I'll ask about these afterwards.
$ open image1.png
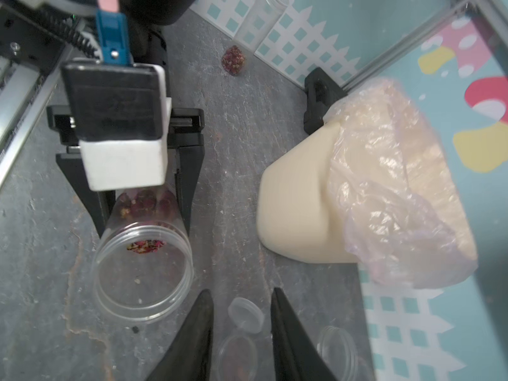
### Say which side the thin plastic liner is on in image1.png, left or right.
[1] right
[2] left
[1] right

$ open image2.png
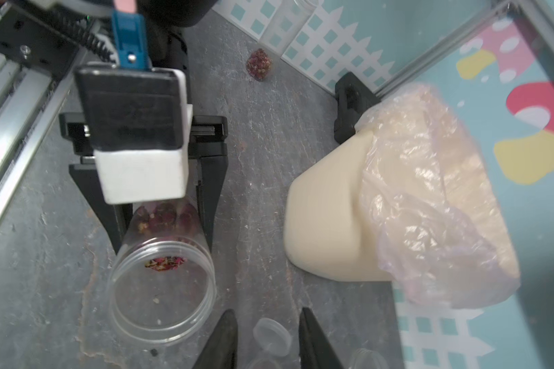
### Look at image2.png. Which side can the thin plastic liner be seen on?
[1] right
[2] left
[1] right

